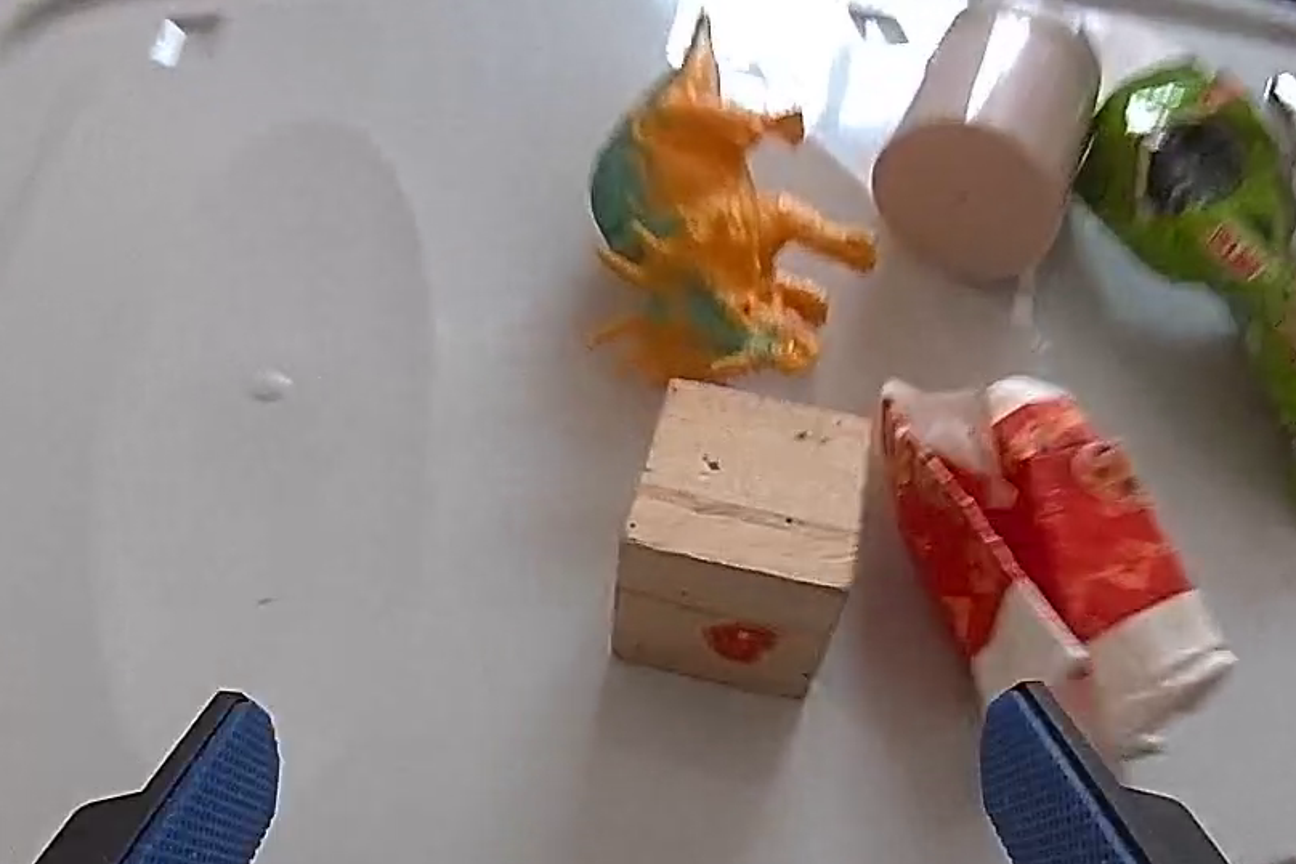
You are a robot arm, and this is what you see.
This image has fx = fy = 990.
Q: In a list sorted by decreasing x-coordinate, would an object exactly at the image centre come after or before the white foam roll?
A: After
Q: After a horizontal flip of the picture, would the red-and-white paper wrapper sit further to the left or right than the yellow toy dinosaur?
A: Left
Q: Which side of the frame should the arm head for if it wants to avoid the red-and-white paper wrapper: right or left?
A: Left
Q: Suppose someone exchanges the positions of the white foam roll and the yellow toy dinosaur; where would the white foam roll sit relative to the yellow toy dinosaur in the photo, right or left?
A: Left
